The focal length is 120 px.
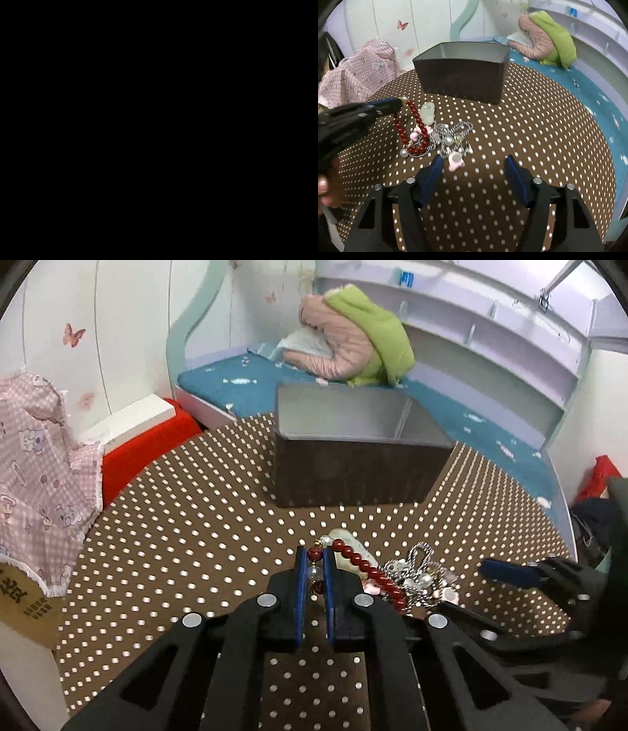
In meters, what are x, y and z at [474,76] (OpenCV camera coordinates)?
(0.002, -0.065, 0.152)

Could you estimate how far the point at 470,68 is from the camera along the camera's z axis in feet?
0.470

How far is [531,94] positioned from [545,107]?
3.8 centimetres

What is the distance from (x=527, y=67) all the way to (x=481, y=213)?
30.5 cm

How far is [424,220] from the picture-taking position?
8.8 centimetres

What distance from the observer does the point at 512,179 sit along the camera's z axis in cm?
8.8

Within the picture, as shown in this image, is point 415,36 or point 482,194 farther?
point 415,36

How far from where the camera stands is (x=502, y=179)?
0.114 meters

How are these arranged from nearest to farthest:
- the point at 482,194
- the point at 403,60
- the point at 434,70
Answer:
the point at 482,194, the point at 434,70, the point at 403,60

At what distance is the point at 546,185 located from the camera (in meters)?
0.062

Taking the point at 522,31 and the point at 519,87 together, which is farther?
the point at 522,31

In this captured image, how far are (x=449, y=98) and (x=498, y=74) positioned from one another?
9.2 cm

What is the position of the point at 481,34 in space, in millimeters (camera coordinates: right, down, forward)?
(99, -1129, 1184)

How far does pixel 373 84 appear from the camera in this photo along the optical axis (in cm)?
62.3

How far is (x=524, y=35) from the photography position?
898 millimetres

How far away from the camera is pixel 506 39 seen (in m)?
1.059

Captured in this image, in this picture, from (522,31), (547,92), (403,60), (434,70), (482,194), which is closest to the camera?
(482,194)

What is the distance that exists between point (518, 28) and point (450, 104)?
183.4cm

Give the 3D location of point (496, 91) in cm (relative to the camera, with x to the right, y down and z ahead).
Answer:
(3.2, -4.7, 16.0)

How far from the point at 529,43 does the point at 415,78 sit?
1167 mm

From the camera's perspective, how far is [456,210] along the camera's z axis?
0.097m

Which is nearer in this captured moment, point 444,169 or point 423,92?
point 444,169

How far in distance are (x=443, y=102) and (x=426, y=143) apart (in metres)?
0.081
